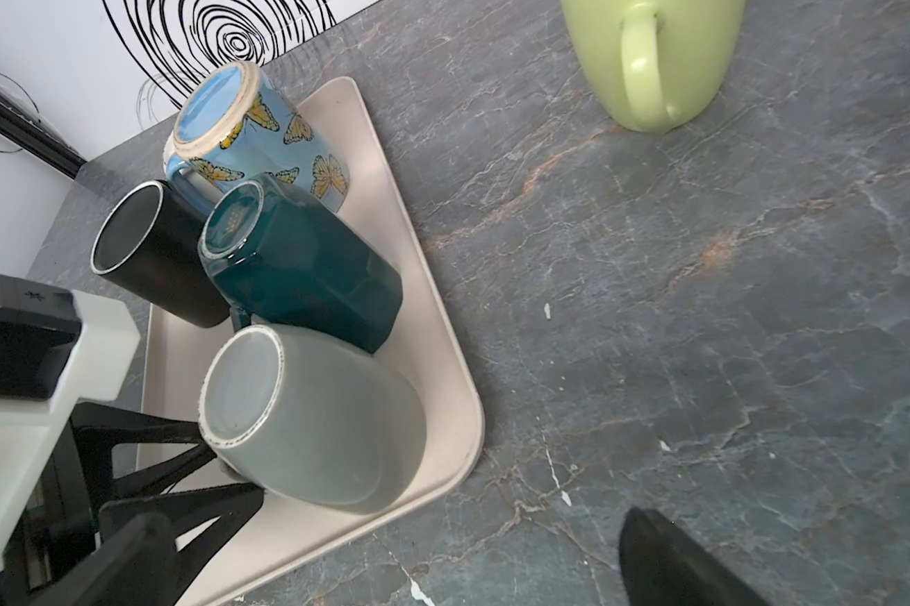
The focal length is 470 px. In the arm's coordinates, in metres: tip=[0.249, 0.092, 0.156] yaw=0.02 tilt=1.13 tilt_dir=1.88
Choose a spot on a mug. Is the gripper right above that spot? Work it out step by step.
Mug: pixel (314, 416)
Where the gripper would land: (569, 566)
Error right in the image ≈ -0.077 m
Error up in the image ≈ 0.053 m
Image right, in the arm's axes = (cos(yaw), sin(yaw)) = (cos(0.02), sin(0.02)) = (1.000, 0.020)
Image up, in the arm's axes = (-sin(yaw), cos(yaw)) = (-0.020, 1.000)
Move = error right * image right + error up * image up = -0.077 * (1.000, 0.020) + 0.053 * (-0.020, 1.000) = (-0.078, 0.051) m
Target = tip + move = (0.249, 0.092) + (-0.078, 0.051) = (0.171, 0.143) m
Length of the move = sqrt((-0.078)^2 + 0.051^2) = 0.093 m
Lined up (within 0.02 m)? 0.093 >= 0.02, so no
